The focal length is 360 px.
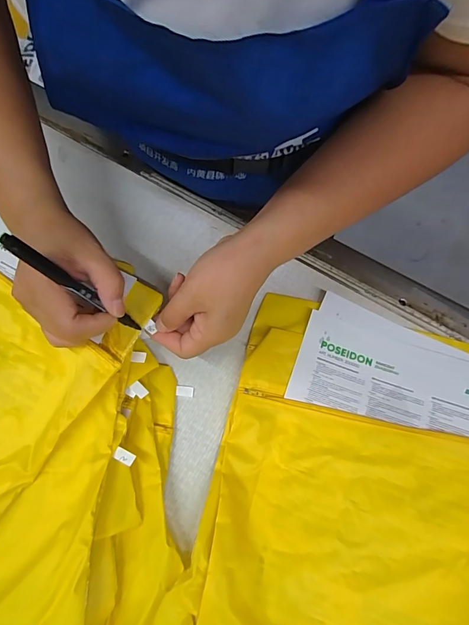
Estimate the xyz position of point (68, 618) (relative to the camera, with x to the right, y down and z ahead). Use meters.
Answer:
(-0.124, 0.231, 0.235)

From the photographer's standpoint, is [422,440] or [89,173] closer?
[422,440]

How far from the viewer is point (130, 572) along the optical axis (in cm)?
27.7

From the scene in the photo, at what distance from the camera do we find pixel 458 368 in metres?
0.39

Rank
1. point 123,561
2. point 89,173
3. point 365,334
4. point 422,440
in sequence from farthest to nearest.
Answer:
point 89,173 → point 365,334 → point 422,440 → point 123,561

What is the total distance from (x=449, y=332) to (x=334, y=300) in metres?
0.13

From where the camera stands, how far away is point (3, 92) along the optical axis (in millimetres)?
290

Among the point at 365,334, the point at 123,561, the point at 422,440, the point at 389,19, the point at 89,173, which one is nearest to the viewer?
the point at 389,19

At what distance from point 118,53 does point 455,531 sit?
1.470 ft

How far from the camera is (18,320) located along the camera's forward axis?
31.7 cm

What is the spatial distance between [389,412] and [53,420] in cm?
31.7

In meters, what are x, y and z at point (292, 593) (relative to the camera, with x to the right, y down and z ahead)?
(0.050, 0.246, 0.294)

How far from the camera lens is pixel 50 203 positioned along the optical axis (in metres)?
0.28

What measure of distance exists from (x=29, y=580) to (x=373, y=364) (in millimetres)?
363

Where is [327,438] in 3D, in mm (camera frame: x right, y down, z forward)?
(89, 126, 349)

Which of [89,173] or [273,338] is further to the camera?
[89,173]

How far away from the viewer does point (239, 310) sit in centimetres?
28.9

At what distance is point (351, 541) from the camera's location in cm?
31.7

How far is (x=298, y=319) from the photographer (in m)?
0.39

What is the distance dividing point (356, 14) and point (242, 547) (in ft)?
1.18

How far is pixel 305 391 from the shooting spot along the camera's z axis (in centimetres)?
36.5

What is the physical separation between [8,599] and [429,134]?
0.46 metres
